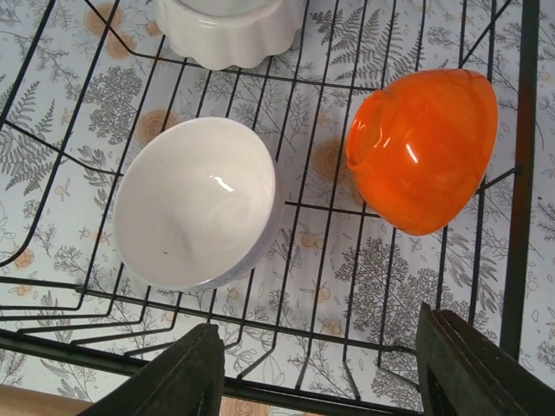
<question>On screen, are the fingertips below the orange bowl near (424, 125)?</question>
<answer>Yes.</answer>
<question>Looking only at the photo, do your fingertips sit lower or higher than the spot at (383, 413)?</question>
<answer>Higher.</answer>
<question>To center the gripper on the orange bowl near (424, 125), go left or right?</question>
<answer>Right.</answer>
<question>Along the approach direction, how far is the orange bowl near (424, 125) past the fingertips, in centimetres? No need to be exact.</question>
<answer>15 centimetres.</answer>
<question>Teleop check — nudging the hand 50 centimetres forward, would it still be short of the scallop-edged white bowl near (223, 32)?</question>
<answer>No.</answer>
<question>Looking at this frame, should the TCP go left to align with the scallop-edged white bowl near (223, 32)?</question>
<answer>Yes.</answer>
